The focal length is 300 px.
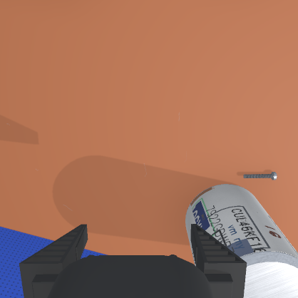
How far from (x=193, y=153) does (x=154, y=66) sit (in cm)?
8.4

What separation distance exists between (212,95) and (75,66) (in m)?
0.117

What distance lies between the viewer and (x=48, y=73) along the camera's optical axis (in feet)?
0.829

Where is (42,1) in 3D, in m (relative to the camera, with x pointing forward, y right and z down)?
(0.236, -0.082, -0.114)

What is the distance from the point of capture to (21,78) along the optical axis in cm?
25.4

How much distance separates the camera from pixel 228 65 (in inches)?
9.90

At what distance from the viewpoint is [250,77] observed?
0.255 metres

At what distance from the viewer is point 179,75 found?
0.832 feet

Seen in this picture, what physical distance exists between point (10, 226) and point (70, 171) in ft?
0.273

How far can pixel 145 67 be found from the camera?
0.252 meters

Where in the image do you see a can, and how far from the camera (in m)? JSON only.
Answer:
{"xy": [263, 252], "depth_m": 0.182}

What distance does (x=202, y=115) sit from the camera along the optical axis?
0.264 metres

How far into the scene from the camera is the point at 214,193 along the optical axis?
0.266 meters

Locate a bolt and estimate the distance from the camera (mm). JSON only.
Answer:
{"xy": [271, 175], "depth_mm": 276}

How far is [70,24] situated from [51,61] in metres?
0.033

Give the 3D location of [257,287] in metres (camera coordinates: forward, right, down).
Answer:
(0.185, 0.068, 0.086)
